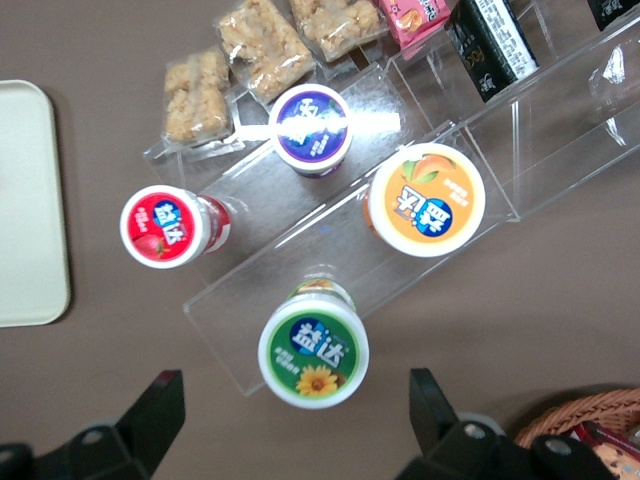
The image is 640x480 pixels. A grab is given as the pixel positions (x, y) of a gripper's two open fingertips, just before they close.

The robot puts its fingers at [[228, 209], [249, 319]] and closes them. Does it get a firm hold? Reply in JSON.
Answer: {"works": false, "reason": "slips"}

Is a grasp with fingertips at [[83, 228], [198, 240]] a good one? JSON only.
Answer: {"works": false, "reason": "finger_hits_object"}

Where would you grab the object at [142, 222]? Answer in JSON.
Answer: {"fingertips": [[179, 175], [180, 278]]}

